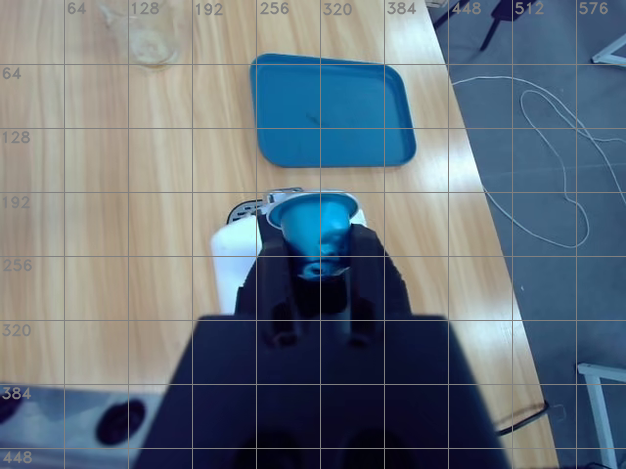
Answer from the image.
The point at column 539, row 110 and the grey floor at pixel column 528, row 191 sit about 57.3 cm from each other.
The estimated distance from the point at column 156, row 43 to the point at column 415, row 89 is 38.7 cm.
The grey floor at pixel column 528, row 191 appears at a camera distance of 156.7 cm.
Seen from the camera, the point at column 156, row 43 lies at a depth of 37.5 cm.
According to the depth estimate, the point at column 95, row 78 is 35.0 cm from the camera.
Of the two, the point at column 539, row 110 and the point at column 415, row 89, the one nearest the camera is the point at column 415, row 89.
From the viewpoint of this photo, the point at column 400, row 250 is 41.7 cm away.
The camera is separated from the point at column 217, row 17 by 41.0 cm.
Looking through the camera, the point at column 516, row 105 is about 167.9 cm away.
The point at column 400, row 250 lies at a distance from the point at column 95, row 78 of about 45.1 cm.
